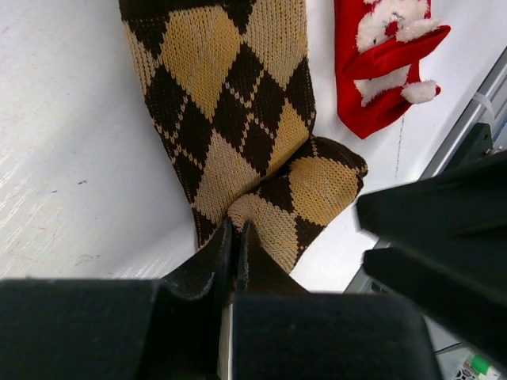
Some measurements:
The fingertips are 1.9 cm off the table.
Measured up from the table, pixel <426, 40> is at 2.1 cm.
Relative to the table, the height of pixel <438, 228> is 9.0 cm.
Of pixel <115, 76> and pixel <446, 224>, pixel <446, 224> is higher.
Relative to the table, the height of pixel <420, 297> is 7.9 cm.
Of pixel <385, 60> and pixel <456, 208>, pixel <385, 60> is lower.
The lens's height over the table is 13.3 cm.
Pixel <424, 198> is 8.0 cm above the table.
